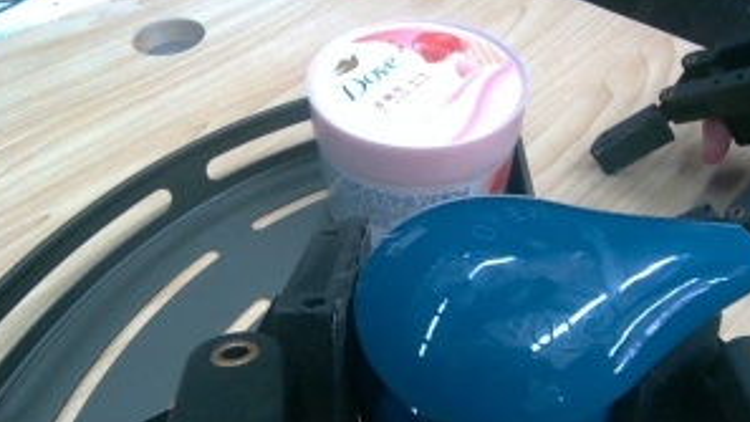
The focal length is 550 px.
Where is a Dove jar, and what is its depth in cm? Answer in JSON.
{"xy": [417, 112], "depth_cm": 22.3}
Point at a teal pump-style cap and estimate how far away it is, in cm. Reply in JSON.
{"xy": [544, 309], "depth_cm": 6.8}
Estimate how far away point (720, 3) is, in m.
1.100
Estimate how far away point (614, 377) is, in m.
0.067
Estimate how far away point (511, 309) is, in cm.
6.8
